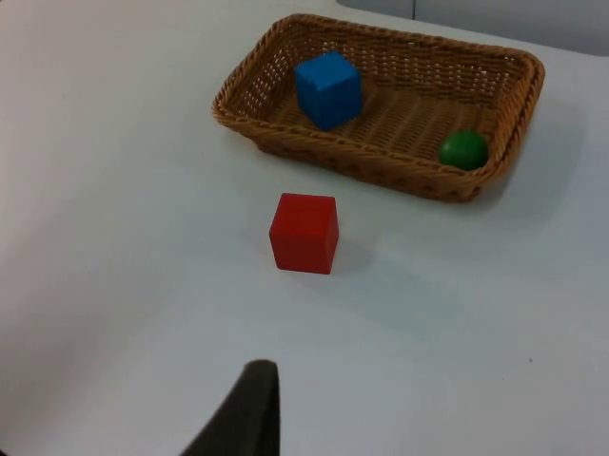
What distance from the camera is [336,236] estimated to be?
50.9 centimetres

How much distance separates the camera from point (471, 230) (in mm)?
515

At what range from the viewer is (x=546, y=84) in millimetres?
639

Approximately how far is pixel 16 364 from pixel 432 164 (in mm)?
377

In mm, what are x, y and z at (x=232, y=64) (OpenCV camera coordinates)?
(-91, -229, 738)

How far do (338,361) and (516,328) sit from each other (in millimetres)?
138

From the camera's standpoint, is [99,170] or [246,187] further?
[99,170]

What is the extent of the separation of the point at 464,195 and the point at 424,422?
0.21 m

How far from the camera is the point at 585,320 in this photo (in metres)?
0.44

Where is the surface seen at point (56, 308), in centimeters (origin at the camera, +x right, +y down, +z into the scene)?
(-21.6, 5.6, 50.9)

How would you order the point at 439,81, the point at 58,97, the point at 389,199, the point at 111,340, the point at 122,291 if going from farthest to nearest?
1. the point at 58,97
2. the point at 439,81
3. the point at 389,199
4. the point at 122,291
5. the point at 111,340

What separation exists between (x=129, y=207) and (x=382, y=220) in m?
0.25

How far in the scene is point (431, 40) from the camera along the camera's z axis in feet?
1.98

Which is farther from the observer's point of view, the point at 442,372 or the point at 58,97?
the point at 58,97

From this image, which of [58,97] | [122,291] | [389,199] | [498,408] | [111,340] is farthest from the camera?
[58,97]

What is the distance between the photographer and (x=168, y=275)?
1.702ft

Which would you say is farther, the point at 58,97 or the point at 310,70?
the point at 58,97

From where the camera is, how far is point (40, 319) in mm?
503

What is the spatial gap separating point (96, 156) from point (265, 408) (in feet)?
2.00

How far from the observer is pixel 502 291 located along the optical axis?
1.538 feet

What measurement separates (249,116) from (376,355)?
0.30 meters

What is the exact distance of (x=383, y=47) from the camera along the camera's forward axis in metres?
0.63

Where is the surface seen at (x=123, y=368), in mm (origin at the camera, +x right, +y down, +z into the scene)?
(-143, 98, 462)
